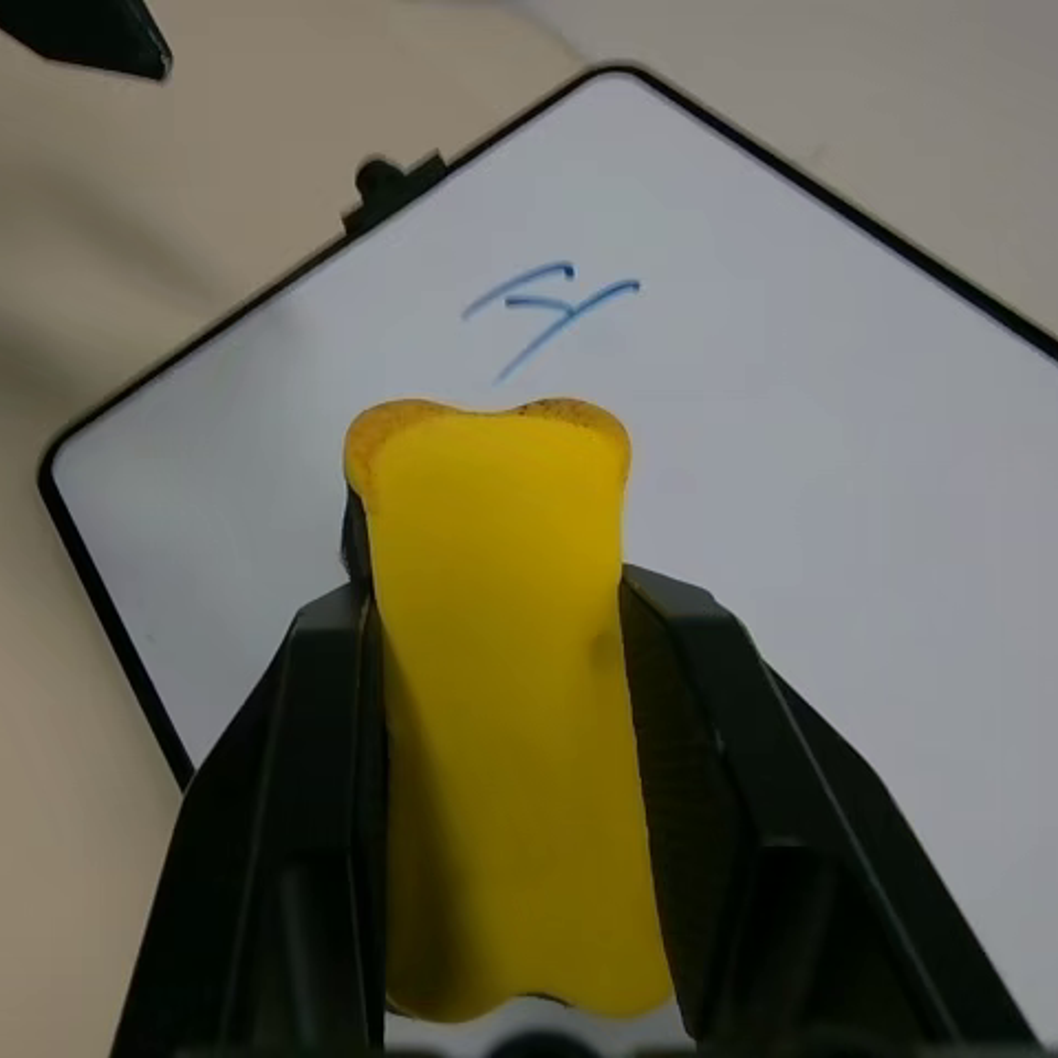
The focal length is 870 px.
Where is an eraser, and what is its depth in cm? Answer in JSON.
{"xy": [503, 664], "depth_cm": 9.2}
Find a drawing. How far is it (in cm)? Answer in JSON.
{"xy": [554, 305], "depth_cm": 21.3}
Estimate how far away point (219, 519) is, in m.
0.211
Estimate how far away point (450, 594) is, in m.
0.094
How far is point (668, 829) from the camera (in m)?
0.080
